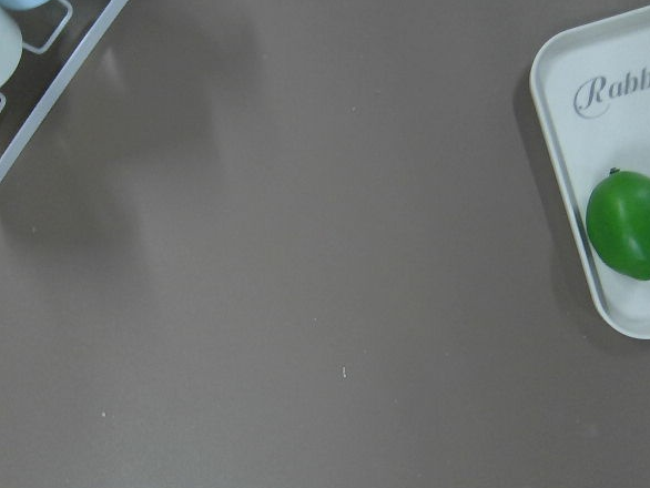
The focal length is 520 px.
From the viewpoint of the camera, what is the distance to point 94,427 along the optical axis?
1.298 ft

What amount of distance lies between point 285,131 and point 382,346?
0.18m

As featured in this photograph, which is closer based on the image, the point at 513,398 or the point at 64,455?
the point at 513,398

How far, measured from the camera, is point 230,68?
15.51 inches

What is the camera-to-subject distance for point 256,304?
388mm

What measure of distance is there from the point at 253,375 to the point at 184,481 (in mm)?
97

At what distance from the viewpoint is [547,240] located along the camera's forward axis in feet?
1.22

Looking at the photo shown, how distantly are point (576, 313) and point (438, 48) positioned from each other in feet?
0.71

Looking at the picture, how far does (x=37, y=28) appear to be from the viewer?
402 millimetres

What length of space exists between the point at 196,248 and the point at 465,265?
0.659 feet

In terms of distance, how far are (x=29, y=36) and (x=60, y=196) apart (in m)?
0.13

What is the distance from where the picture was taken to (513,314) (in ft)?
1.23

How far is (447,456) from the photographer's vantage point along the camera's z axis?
375 millimetres

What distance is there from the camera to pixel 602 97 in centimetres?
37.1

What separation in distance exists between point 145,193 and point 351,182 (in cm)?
15.8

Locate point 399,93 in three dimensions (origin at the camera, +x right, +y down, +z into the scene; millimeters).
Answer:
(56, -112, 384)

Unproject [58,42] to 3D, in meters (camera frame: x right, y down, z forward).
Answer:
(-0.210, -0.159, 0.402)

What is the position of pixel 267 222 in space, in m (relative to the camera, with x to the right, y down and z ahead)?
(-0.043, -0.016, 0.389)

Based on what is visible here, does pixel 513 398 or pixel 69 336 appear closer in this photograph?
pixel 513 398

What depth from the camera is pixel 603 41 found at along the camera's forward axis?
0.37m
